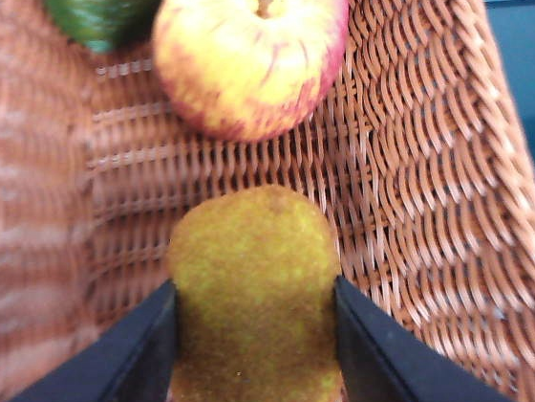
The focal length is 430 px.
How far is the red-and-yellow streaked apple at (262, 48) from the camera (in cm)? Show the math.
Physical size ≈ 6.7 cm
Endpoints: (153, 48), (345, 48)
Apparent size = 345 − 153 = 192 px
Depth = focal length × physical size / apparent size = 430 × 6.7 / 192 = 15.0 cm
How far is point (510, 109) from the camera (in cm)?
15.6
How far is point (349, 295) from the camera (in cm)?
10.8
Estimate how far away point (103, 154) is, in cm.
19.1
